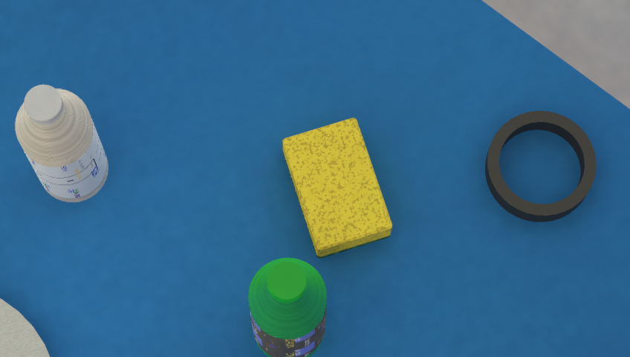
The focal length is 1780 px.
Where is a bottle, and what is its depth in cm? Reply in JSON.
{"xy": [62, 143], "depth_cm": 145.2}
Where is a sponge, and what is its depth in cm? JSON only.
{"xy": [336, 187], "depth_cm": 156.3}
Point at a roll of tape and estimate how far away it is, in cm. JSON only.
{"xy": [557, 128], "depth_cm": 159.9}
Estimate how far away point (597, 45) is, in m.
1.96
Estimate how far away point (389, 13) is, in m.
1.65
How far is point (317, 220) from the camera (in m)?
1.55
